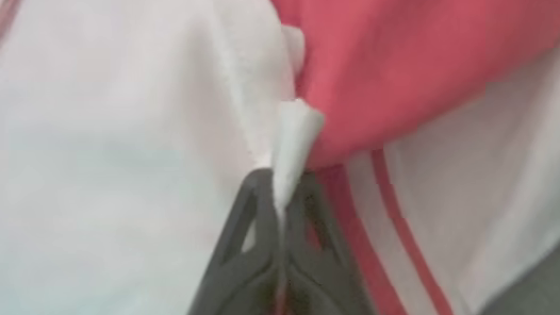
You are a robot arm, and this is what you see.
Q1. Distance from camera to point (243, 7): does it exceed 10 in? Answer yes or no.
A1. no

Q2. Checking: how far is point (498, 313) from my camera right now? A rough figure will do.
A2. around 5 in

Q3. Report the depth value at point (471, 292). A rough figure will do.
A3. around 5 in

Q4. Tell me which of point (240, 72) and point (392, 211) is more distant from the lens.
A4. point (392, 211)

